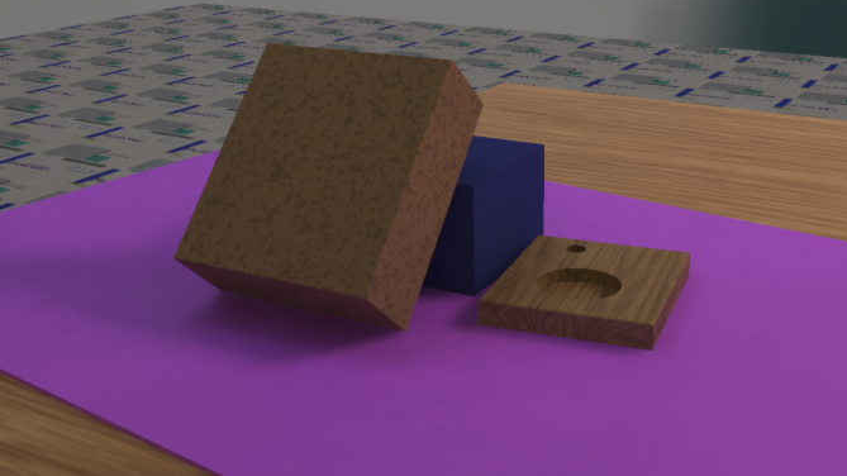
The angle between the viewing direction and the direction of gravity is 70 degrees.
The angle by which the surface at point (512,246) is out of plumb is 0 degrees.
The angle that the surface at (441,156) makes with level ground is 90 degrees.
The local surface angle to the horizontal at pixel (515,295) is 0 degrees.
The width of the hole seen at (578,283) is 3 centimetres.
